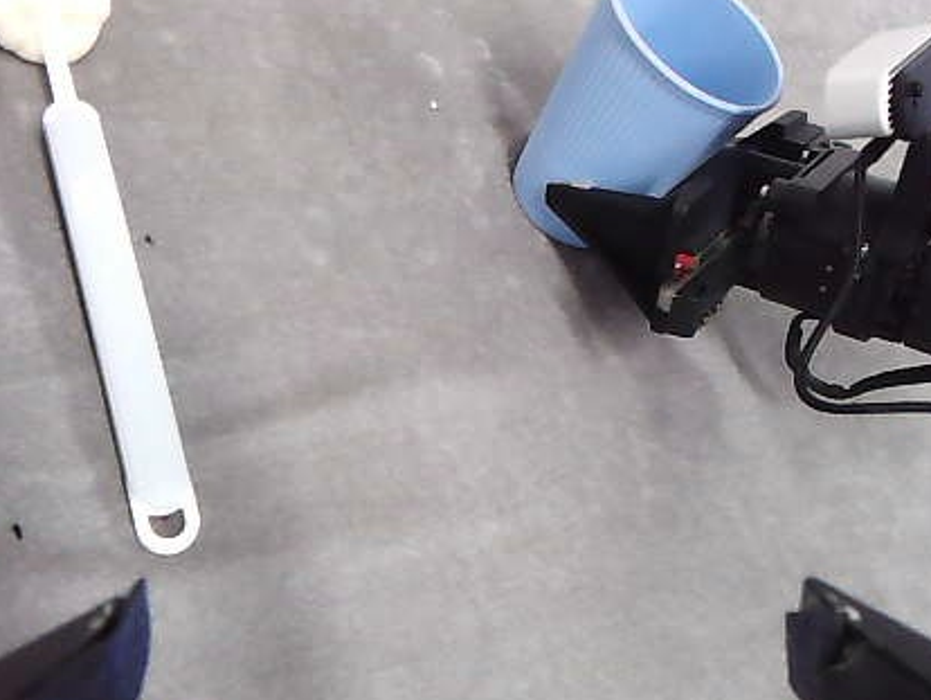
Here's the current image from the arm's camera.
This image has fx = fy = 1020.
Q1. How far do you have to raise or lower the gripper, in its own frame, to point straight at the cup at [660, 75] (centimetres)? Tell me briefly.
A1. 5.7 centimetres up relative to the gripper axis.

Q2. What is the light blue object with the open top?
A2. It is a plastic cup or small bin.

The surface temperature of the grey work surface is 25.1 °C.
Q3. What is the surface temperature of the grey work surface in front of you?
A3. The grey work surface is at 25.1 °C.

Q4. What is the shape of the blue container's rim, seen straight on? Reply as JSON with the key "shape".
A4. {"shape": "circle"}

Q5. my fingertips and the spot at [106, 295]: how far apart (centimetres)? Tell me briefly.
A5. The gap is 24.2 centimetres.

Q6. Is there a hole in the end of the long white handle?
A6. Yes, there is.

